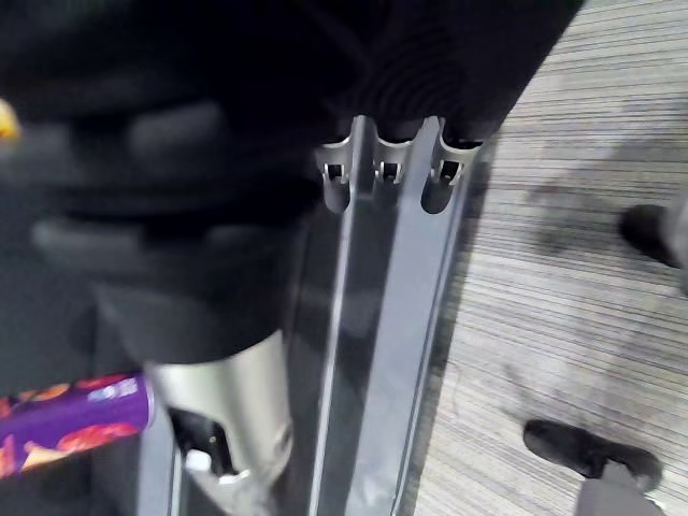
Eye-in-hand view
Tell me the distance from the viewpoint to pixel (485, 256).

Approximately 60.1 cm.

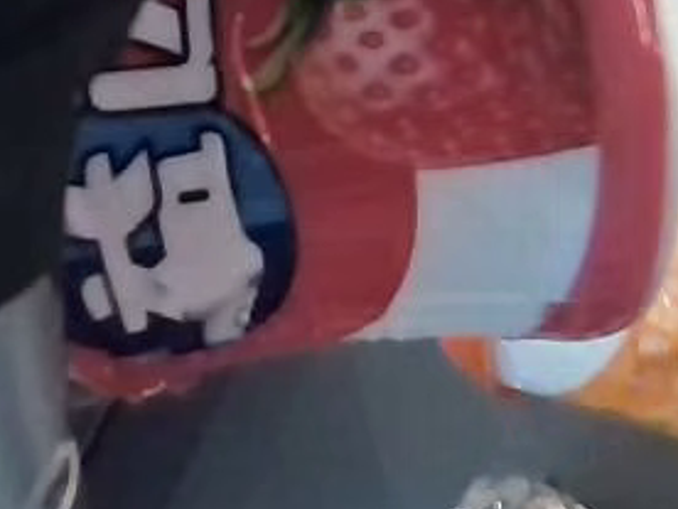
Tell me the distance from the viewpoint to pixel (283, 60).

Approximately 8.7 cm.

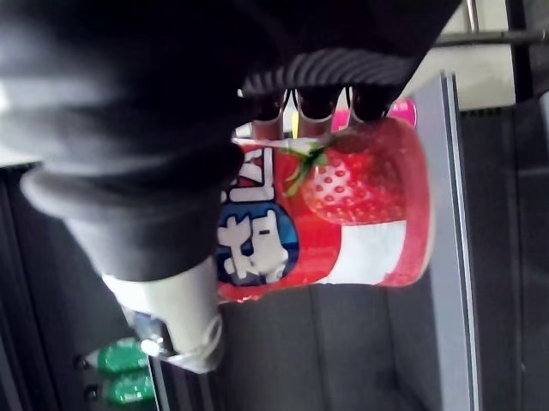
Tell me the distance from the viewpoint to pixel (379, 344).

Approximately 62.1 cm.

